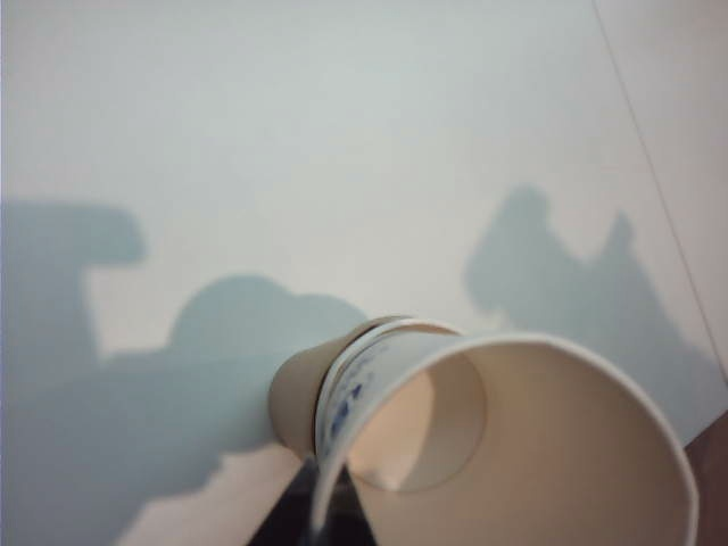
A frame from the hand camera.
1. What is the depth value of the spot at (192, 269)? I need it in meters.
0.246
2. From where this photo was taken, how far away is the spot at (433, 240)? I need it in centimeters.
31.0
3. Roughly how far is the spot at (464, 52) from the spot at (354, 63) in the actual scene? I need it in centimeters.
8.4
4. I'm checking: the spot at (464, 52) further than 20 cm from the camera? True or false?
true
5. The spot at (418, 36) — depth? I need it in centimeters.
32.4
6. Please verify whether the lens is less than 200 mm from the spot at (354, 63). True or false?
false
